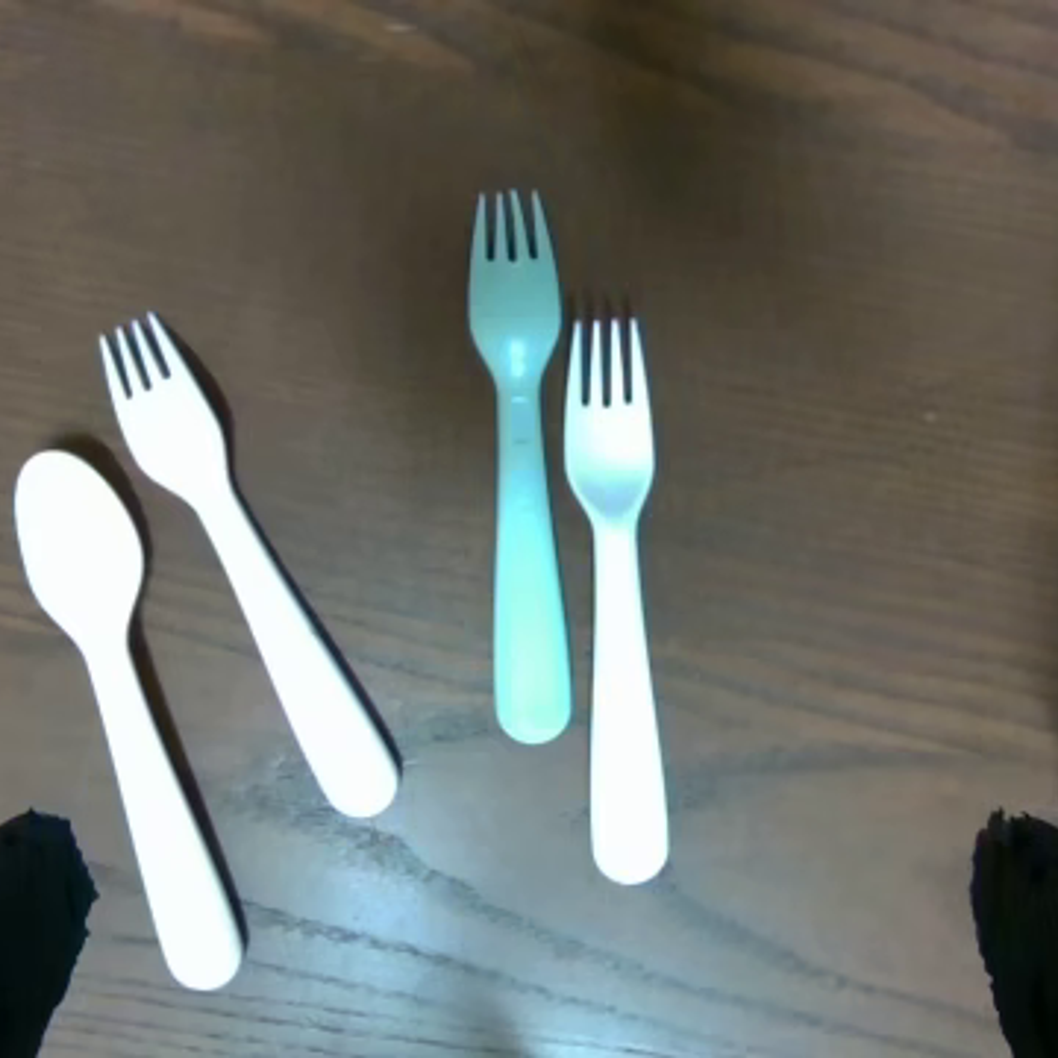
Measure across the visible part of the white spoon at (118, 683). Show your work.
Physical size ≈ 16.2 cm
Edge pixels: (52, 449), (206, 989)
Apparent size = √((206 - 52)² + (989 - 449)²) = 562 px
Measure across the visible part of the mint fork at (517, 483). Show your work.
Physical size ≈ 16.0 cm
Edge pixels: (511, 192), (524, 741)
Apparent size = √((524 - 511)² + (741 - 192)²) = 549 px
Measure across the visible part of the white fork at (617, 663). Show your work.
Physical size ≈ 16.4 cm
Edge pixels: (604, 322), (626, 883)
Apparent size = √((626 - 604)² + (883 - 322)²) = 561 px
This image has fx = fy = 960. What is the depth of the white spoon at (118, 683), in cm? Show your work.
Depth = focal length × physical size / apparent size = 960 × 16.2 / 562 = 27.7 cm
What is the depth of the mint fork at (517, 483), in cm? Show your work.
Depth = focal length × physical size / apparent size = 960 × 16.0 / 549 = 28.0 cm
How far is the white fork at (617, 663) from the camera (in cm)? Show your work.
Depth = focal length × physical size / apparent size = 960 × 16.4 / 561 = 28.1 cm
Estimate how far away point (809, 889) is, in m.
0.28
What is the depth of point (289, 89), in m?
0.28
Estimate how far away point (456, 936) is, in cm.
28.1
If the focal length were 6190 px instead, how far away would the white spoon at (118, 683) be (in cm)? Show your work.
Depth = focal length × physical size / apparent size = 6190 × 16.2 / 562 = 178.4 cm
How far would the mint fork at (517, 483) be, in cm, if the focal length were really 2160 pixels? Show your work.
Depth = focal length × physical size / apparent size = 2160 × 16.0 / 549 = 63.0 cm
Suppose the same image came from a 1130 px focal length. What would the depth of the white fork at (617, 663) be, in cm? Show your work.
Depth = focal length × physical size / apparent size = 1130 × 16.4 / 561 = 33.0 cm
